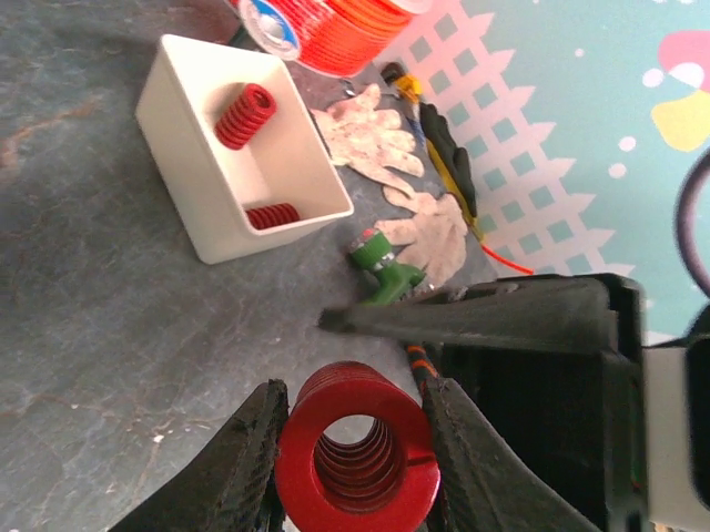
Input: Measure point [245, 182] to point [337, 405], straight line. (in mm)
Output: It's about 329 millimetres.
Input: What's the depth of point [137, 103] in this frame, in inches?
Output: Somewhere near 13.1 inches.
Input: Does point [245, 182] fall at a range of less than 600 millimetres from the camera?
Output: yep
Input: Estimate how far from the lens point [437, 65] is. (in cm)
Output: Its depth is about 68.4 centimetres.
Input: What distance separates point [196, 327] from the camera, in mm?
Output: Approximately 295 millimetres.
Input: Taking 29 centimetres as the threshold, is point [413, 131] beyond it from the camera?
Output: yep
